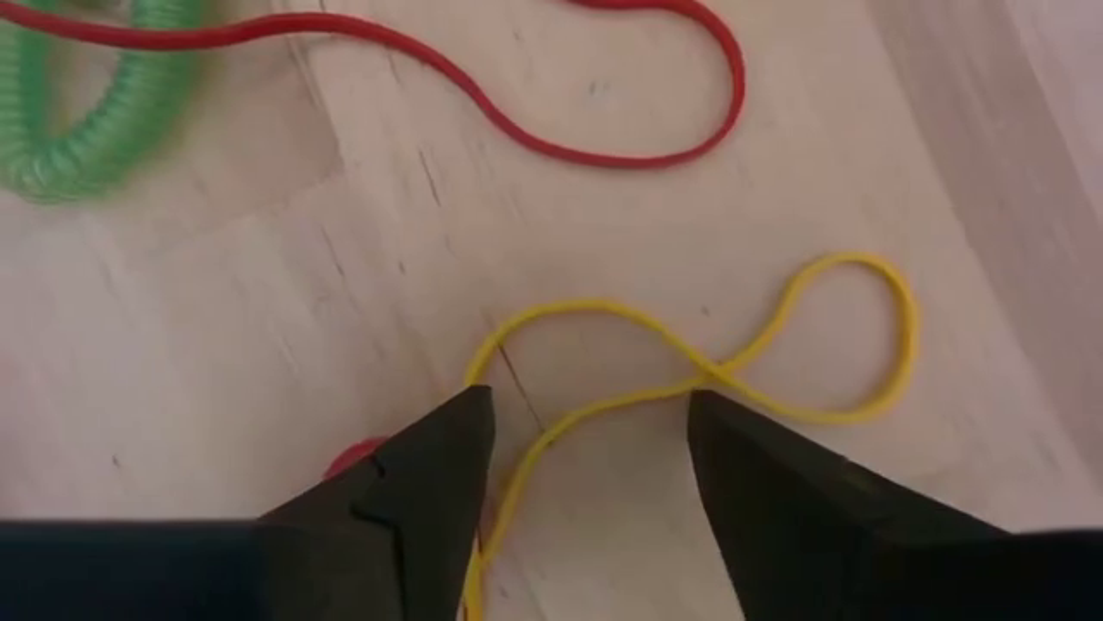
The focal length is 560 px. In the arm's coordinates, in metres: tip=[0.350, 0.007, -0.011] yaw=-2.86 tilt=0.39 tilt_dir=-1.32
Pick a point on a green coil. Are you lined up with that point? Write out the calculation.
Green coil: pixel (78, 147)
Spot straight below the gripper: (601, 408)
Error right in the picture ~ -0.098 m
Error up in the picture ~ 0.048 m
Picture right, in the arm's axes = (cos(yaw), sin(yaw)) = (cos(-2.86), sin(-2.86)) = (-0.961, -0.278)
Picture up, in the arm's axes = (-sin(yaw), cos(yaw)) = (0.278, -0.961)
Move = error right * picture right + error up * picture up = -0.098 * (-0.961, -0.278) + 0.048 * (0.278, -0.961) = (0.108, -0.019) m
Target = tip + move = (0.350, 0.007) + (0.108, -0.019) = (0.458, -0.012) m
Length of the move = sqrt(0.108**2 + (-0.019)**2) = 0.110 m
Lined up (within 0.02 m)? 0.110 >= 0.02, so no
